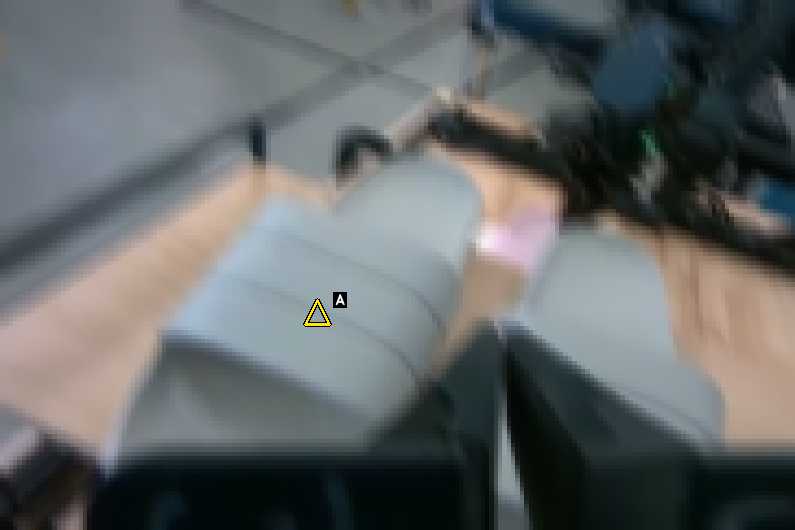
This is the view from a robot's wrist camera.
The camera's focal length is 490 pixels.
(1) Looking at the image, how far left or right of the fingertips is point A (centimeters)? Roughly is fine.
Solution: 6 cm left
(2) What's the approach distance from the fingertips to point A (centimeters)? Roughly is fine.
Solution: 7 cm
